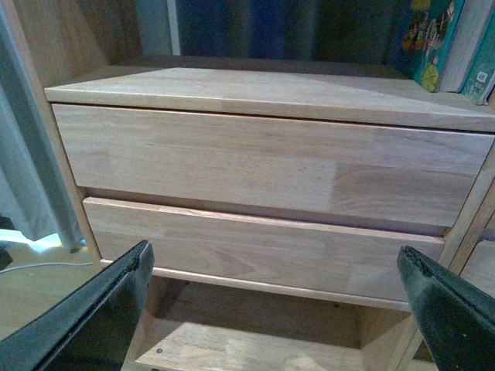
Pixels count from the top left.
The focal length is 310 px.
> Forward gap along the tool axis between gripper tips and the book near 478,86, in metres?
Around 0.301m
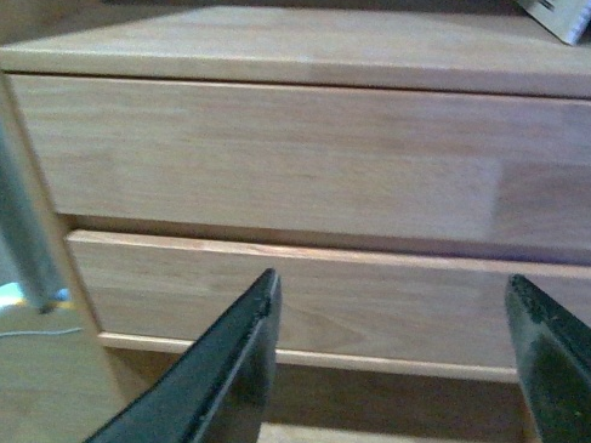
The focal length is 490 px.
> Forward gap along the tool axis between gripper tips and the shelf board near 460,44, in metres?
Around 0.315m
